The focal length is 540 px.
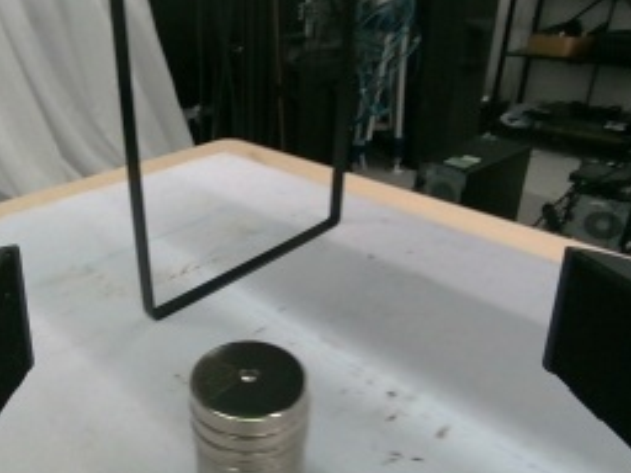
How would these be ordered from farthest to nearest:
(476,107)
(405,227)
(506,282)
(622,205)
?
(476,107) → (622,205) → (405,227) → (506,282)

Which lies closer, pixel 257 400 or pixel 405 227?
pixel 257 400

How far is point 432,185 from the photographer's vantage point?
66.26 inches

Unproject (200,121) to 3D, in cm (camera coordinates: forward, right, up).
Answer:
(211.0, -46.2, 46.2)

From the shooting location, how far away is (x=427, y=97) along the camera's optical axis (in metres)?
2.453

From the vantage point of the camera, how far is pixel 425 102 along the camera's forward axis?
247.2 cm

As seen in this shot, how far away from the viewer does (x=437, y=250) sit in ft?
1.447

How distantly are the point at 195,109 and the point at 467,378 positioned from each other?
193.9cm

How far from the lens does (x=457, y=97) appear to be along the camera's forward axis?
7.928 feet

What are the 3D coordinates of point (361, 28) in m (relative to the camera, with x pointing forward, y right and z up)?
(2.325, 0.187, 0.889)

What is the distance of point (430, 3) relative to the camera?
7.600ft

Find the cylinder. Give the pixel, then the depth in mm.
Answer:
(247, 432), 167 mm

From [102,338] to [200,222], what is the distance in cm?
17.2

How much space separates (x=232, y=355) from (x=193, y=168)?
0.422 m

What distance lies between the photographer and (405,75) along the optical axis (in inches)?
97.20

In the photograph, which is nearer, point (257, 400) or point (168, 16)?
point (257, 400)

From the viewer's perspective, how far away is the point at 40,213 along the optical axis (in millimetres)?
467

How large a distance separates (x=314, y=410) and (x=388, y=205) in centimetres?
27.6
